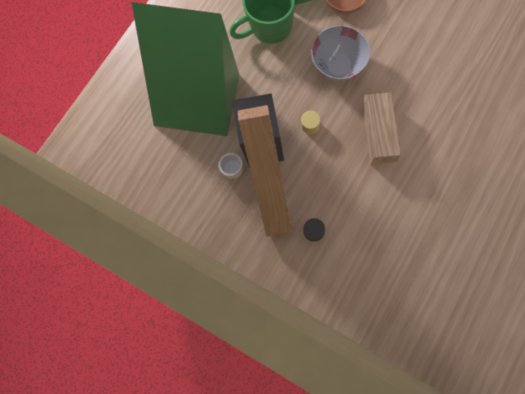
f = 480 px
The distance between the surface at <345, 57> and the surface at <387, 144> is 7 inches.
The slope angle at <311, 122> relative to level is 1 deg.
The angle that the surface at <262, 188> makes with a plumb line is 41 deg.
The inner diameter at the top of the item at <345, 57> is 4 inches.
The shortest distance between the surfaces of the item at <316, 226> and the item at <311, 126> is 6 inches.
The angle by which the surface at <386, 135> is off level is 0 deg.
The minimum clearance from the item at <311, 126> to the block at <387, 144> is 3 inches.
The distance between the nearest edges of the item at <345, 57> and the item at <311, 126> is 2 inches.
